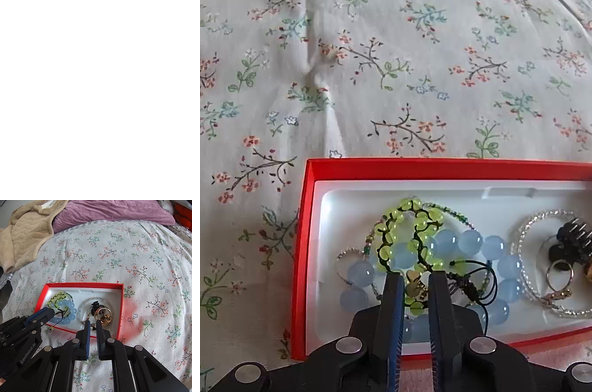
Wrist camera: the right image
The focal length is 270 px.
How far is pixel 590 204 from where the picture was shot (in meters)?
0.167

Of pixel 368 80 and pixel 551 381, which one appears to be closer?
pixel 551 381

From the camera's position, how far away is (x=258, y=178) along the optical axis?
0.661 feet

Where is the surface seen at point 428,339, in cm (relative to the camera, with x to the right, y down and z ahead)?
(1.2, 5.8, 12.0)

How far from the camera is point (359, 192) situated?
161mm

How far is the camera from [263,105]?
24.0 cm

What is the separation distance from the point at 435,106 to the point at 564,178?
12.1cm

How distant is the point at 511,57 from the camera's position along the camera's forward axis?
0.937 ft

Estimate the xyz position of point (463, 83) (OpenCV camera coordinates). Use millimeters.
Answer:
(58, -99, 266)

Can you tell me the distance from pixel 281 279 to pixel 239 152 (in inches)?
3.94

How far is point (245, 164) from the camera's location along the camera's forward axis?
206 millimetres

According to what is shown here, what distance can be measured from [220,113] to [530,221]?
0.243m

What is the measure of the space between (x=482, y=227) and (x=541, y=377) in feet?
0.321

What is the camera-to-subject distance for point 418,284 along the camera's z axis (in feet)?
0.423

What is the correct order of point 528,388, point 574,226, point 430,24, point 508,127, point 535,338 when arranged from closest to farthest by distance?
point 528,388
point 535,338
point 574,226
point 508,127
point 430,24

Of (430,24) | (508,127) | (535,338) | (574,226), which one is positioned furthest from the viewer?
(430,24)

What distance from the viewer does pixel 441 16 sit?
289 millimetres

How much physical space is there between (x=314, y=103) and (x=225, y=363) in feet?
0.632

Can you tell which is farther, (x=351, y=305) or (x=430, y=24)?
(x=430, y=24)

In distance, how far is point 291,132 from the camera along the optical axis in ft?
0.731

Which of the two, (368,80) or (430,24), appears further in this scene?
(430,24)

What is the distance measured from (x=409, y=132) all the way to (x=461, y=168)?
0.083 metres

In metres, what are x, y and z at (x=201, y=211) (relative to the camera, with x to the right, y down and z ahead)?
(-0.129, 0.010, 0.186)
